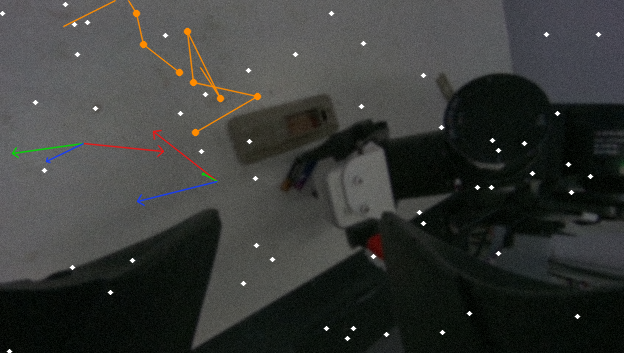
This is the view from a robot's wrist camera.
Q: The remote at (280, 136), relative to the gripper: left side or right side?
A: left
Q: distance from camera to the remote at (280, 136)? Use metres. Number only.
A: 0.34
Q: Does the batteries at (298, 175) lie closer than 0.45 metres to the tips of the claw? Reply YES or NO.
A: YES
